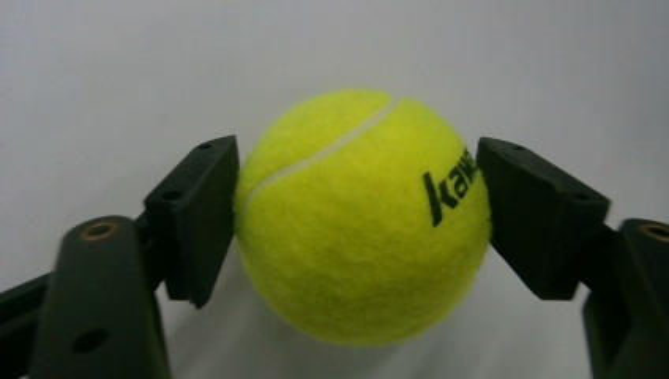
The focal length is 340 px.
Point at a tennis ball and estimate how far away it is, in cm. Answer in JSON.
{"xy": [363, 210], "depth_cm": 6.1}
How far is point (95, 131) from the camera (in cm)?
12.1
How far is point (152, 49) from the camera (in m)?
0.135
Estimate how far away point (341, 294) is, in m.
0.065
